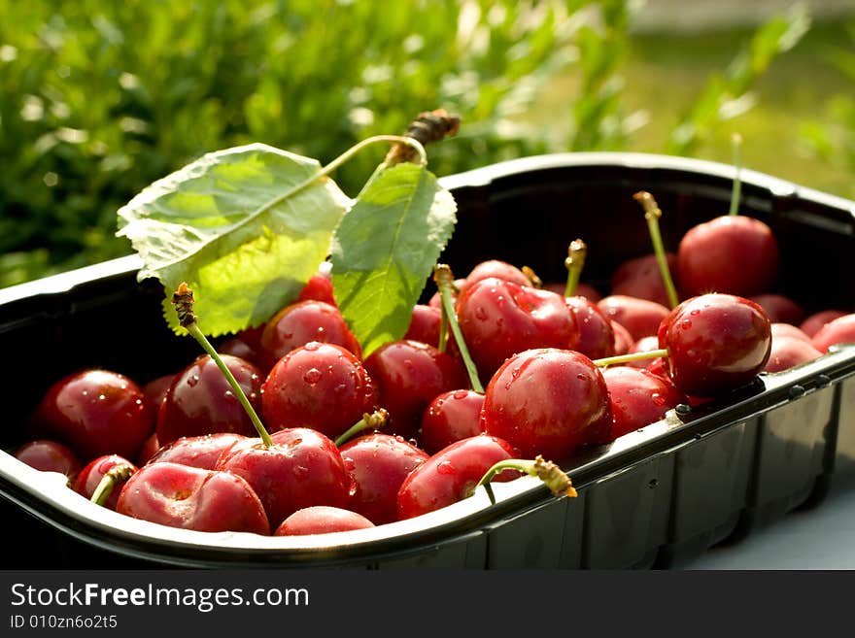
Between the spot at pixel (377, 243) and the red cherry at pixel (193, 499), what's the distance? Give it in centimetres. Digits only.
7.9
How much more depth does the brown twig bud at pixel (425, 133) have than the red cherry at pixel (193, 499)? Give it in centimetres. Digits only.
8.8
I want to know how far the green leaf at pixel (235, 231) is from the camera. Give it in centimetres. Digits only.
33.9
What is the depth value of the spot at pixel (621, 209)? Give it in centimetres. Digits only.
40.2
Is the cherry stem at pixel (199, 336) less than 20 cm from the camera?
no
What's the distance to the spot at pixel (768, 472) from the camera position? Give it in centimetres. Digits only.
31.2
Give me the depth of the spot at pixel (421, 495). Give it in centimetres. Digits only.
28.5
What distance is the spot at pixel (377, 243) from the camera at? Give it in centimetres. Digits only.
33.9
